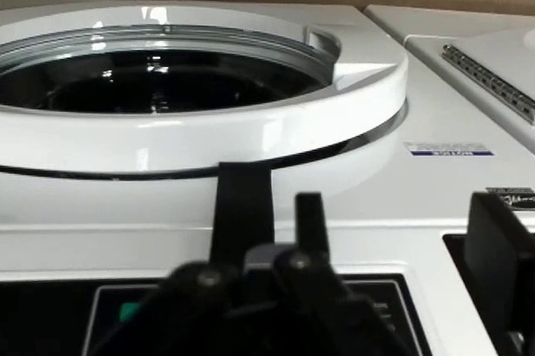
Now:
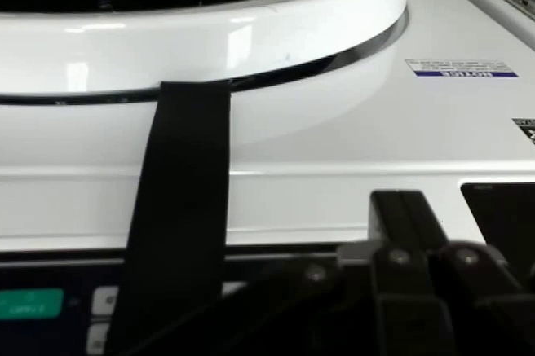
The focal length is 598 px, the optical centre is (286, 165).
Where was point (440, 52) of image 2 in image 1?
[432, 136]
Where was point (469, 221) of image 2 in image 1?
[447, 260]
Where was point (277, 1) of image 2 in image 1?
[304, 100]
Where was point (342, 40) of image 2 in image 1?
[354, 128]
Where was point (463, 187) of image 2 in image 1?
[444, 237]
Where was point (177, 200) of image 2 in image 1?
[239, 244]
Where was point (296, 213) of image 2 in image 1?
hidden
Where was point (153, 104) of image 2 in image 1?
[214, 179]
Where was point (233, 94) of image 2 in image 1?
[273, 171]
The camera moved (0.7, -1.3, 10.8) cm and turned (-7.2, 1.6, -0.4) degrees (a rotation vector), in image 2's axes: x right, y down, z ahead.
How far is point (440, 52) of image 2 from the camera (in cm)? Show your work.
Same point in image 1: (432, 136)
Lens distortion: small
With the camera's turn undone = (432, 136) rotated by (7.2, -1.6, 0.4) degrees = (417, 61)
Parallax in x = 417 - 440 = -23 px
Pixels from centre = 417 - 286 = 131 px
Depth = (focal length * move right - pixels from centre * move ahead) / parallax = (598 * 0.7 - 131 * 10.8) / (-23) = (418.6 - 1414.8) / (-23) = -996.2 / (-23) = 43.3 cm
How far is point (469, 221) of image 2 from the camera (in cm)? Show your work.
Same point in image 1: (447, 260)
Lens distortion: small
With the camera's turn undone = (447, 260) rotated by (7.2, -1.6, 0.4) degrees = (427, 185)
Parallax in x = 427 - 469 = -42 px
Pixels from centre = 427 - 286 = 141 px
Depth = (focal length * move right - pixels from centre * move ahead) / parallax = (598 * 0.7 - 141 * 10.8) / (-42) = (418.6 - 1522.8) / (-42) = -1104.2 / (-42) = 26.3 cm
